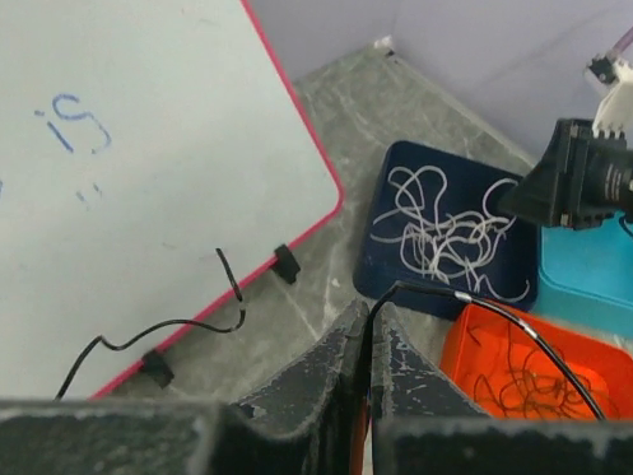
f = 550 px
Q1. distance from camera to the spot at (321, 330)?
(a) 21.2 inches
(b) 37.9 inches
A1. a

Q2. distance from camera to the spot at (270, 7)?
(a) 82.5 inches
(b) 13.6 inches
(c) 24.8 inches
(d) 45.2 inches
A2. c

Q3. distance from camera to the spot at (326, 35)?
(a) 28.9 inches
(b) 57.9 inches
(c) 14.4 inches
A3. a

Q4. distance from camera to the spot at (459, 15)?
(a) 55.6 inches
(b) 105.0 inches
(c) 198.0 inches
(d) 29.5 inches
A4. d

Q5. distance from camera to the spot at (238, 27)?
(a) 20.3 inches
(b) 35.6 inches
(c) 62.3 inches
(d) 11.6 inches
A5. a

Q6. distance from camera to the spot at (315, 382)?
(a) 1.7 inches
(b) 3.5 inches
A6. b

